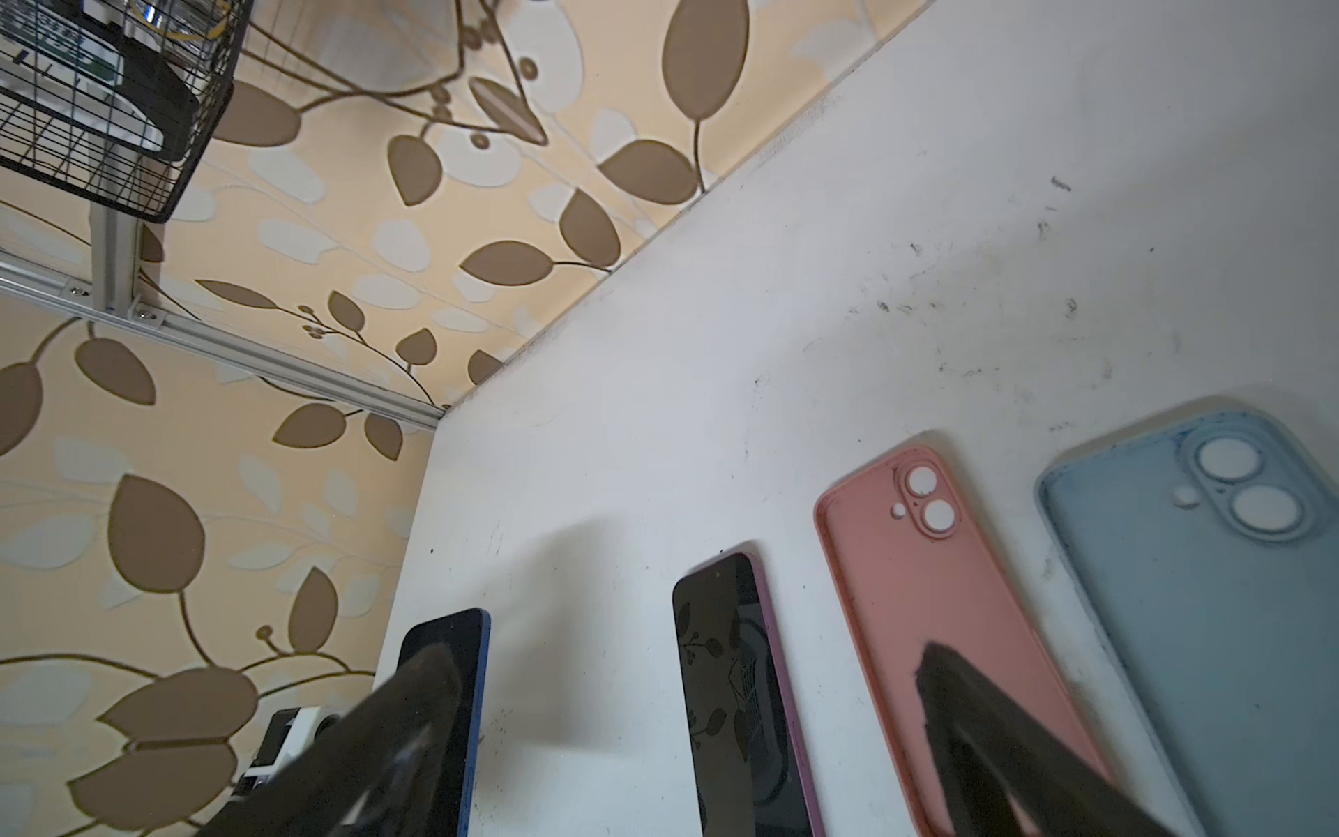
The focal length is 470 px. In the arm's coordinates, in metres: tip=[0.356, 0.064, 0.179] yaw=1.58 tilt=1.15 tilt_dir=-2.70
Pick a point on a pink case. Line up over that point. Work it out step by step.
Pink case: at (923, 585)
Spot straight below the gripper: (952, 689)
Offset right in the image ~ -0.002 m
Offset up in the image ~ 0.041 m
Image right, in the arm's axes = (cos(yaw), sin(yaw)) = (cos(1.58), sin(1.58)) = (-0.009, 1.000)
Image up, in the arm's axes = (-sin(yaw), cos(yaw)) = (-1.000, -0.009)
Move = offset right * image right + offset up * image up = -0.002 * (-0.009, 1.000) + 0.041 * (-1.000, -0.009) = (-0.041, -0.002) m
Goal = tip + move = (0.356, 0.064) + (-0.041, -0.002) = (0.315, 0.062) m
Distance to move = sqrt((-0.041)**2 + (-0.002)**2) = 0.041 m
Lined up already (within 0.02 m)? 0.041 >= 0.02, so no
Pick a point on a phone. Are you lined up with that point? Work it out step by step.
Phone: at (750, 762)
Spot straight below the gripper: (952, 689)
Offset right in the image ~ -0.106 m
Offset up in the image ~ -0.031 m
Image right, in the arm's axes = (cos(yaw), sin(yaw)) = (cos(1.58), sin(1.58)) = (-0.009, 1.000)
Image up, in the arm's axes = (-sin(yaw), cos(yaw)) = (-1.000, -0.009)
Move = offset right * image right + offset up * image up = -0.106 * (-0.009, 1.000) + (-0.031) * (-1.000, -0.009) = (0.032, -0.106) m
Goal = tip + move = (0.356, 0.064) + (0.032, -0.106) = (0.388, -0.042) m
Distance to move = sqrt(0.032**2 + (-0.106)**2) = 0.111 m
Lined up (within 0.02 m)? 0.111 >= 0.02, so no
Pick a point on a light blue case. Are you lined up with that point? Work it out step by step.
Light blue case: at (1211, 597)
Spot straight below the gripper: (952, 689)
Offset right in the image ~ 0.089 m
Offset up in the image ~ 0.025 m
Image right, in the arm's axes = (cos(yaw), sin(yaw)) = (cos(1.58), sin(1.58)) = (-0.009, 1.000)
Image up, in the arm's axes = (-sin(yaw), cos(yaw)) = (-1.000, -0.009)
Move = offset right * image right + offset up * image up = 0.089 * (-0.009, 1.000) + 0.025 * (-1.000, -0.009) = (-0.026, 0.089) m
Goal = tip + move = (0.356, 0.064) + (-0.026, 0.089) = (0.330, 0.153) m
Distance to move = sqrt((-0.026)**2 + 0.089**2) = 0.093 m
Lined up (within 0.02 m)? 0.093 >= 0.02, so no
